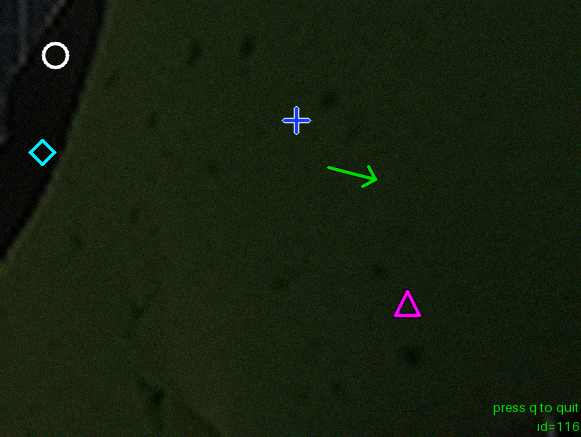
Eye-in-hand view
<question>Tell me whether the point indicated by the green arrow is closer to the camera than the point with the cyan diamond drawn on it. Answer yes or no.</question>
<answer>yes</answer>
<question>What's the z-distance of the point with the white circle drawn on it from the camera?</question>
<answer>32.3 cm</answer>
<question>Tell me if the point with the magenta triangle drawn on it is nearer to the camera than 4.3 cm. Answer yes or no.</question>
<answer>no</answer>
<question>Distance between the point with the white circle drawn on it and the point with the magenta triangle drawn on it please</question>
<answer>31.7 cm</answer>
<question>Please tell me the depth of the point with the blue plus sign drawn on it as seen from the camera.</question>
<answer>6.7 cm</answer>
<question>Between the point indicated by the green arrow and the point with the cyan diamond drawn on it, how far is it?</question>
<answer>34.8 cm</answer>
